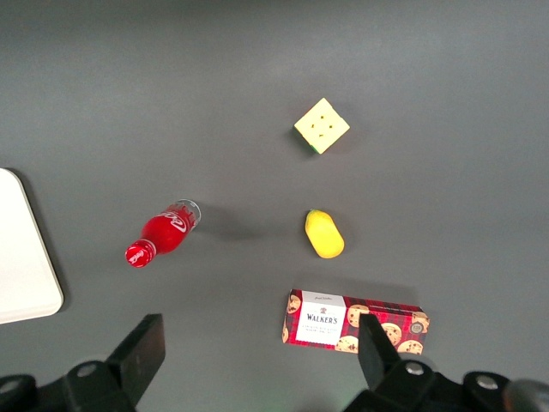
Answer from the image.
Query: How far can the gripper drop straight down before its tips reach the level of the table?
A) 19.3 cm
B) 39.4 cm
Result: B
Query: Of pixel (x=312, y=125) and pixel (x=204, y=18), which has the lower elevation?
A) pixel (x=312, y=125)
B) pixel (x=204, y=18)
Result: B
